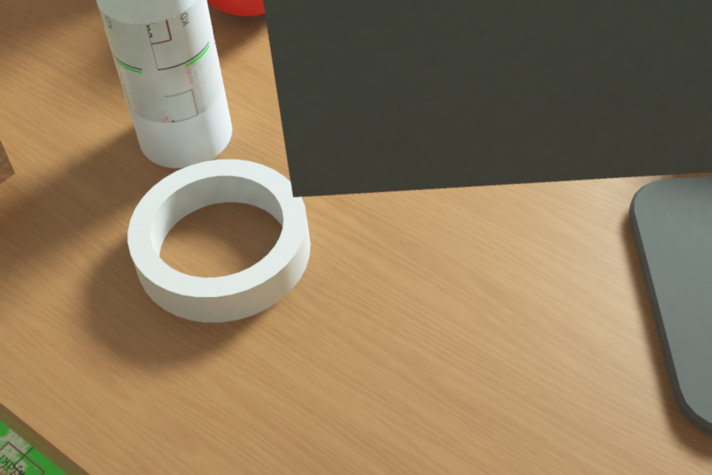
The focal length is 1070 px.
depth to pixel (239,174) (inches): 24.9
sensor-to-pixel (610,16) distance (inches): 16.8
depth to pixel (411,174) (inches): 19.4
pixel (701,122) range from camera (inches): 18.6
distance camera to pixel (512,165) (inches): 19.3
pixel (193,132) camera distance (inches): 25.7
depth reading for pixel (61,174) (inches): 26.6
